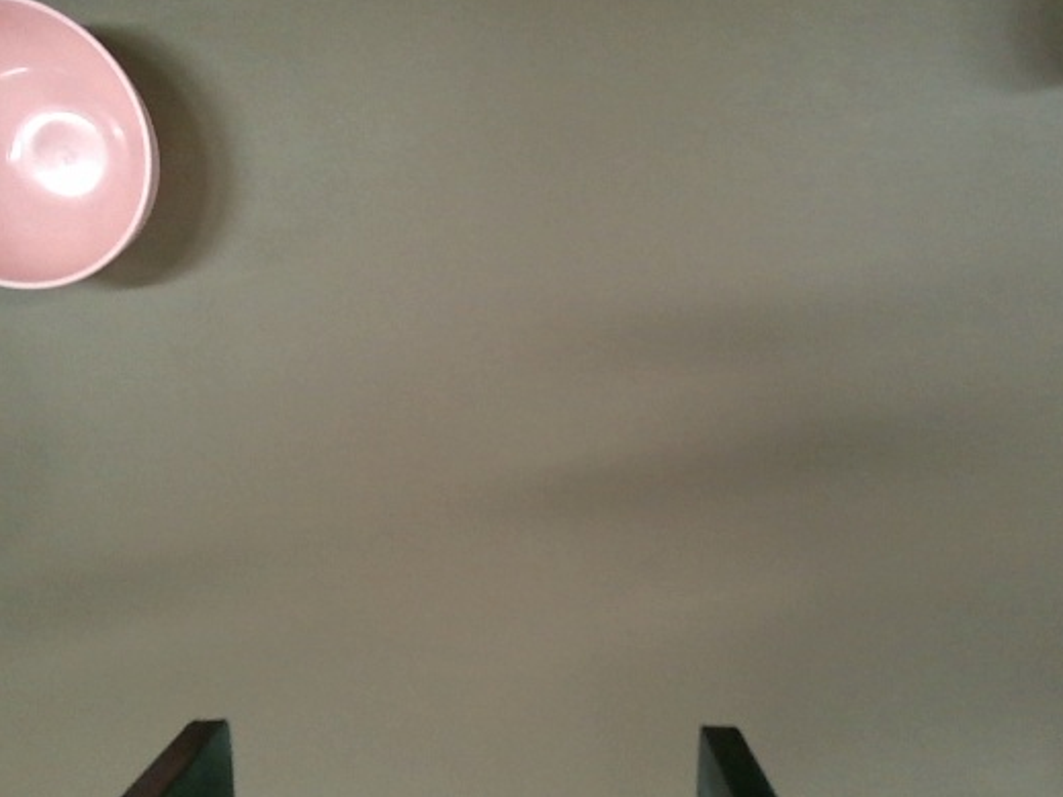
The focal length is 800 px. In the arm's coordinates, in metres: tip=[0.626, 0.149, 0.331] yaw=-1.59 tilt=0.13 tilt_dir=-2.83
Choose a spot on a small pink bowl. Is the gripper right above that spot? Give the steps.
Small pink bowl: pixel (9, 130)
Where the gripper would land: (478, 425)
Offset right in the image ≈ -0.244 m
Offset up in the image ≈ 0.169 m
Image right, in the arm's axes = (cos(yaw), sin(yaw)) = (cos(-1.59), sin(-1.59)) = (-0.019, -1.000)
Image up, in the arm's axes = (-sin(yaw), cos(yaw)) = (1.000, -0.019)
Move = offset right × image right + offset up × image up = -0.244 × (-0.019, -1.000) + 0.169 × (1.000, -0.019) = (0.174, 0.241) m
Target = tip + move = (0.626, 0.149) + (0.174, 0.241) = (0.800, 0.390) m
Distance to move = √(0.174² + 0.241²) = 0.297 m
Lined up (within 0.02 m)? 0.297 ≥ 0.02, so no
